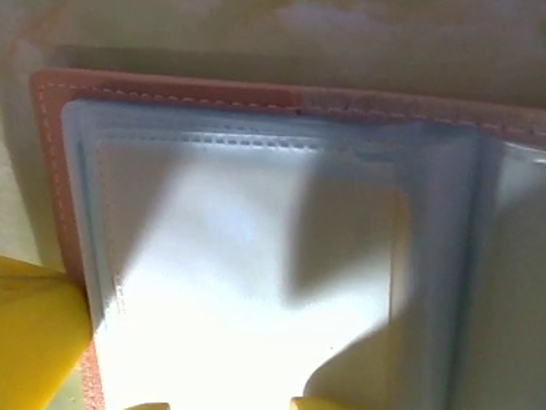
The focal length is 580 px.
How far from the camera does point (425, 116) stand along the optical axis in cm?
7.8

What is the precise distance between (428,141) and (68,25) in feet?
0.24

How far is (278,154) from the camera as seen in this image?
77 millimetres

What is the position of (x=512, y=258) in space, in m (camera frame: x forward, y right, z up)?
(0.072, 0.029, -0.006)

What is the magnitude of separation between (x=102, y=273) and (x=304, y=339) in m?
0.04

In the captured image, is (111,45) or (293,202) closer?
(293,202)

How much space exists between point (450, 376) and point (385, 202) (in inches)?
1.11

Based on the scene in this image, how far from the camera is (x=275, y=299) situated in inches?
3.40

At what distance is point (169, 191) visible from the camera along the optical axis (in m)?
0.09

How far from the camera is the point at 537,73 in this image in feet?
0.23

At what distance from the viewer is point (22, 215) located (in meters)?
0.14

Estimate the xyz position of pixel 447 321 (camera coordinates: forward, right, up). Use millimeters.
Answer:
(78, 23, -15)

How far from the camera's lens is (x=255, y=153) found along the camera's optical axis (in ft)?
0.26

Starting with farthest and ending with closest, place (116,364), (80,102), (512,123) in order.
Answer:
(116,364) > (80,102) > (512,123)

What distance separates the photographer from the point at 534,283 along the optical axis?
71 mm

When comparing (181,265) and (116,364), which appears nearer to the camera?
(181,265)
